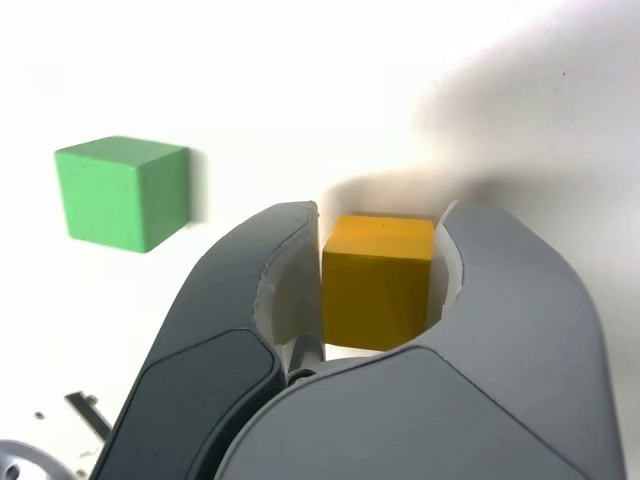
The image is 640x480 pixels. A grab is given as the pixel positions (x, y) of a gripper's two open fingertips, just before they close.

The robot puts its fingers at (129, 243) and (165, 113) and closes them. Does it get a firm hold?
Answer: Yes

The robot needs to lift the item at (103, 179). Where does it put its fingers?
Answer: [[148, 119], [170, 245]]

